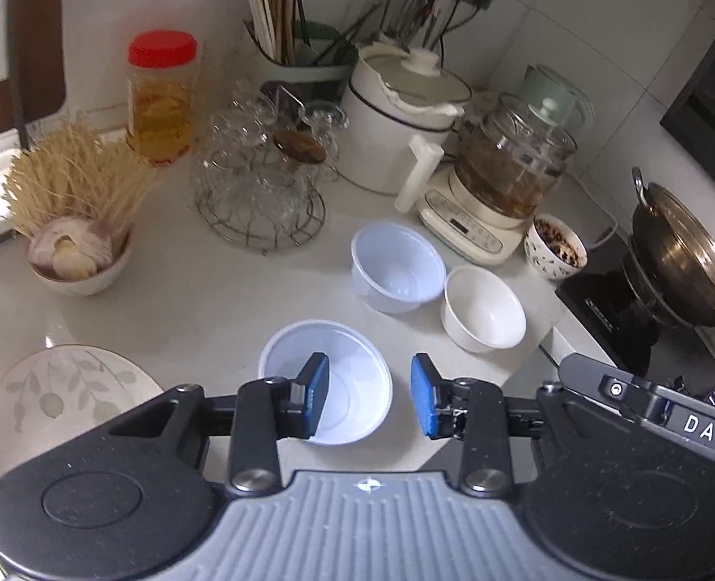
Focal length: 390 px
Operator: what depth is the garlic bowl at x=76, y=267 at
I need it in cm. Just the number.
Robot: 27.4
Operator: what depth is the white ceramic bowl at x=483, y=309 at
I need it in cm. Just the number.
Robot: 50.7
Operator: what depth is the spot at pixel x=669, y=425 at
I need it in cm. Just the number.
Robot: 12.1
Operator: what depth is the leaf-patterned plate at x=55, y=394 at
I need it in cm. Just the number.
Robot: 24.8
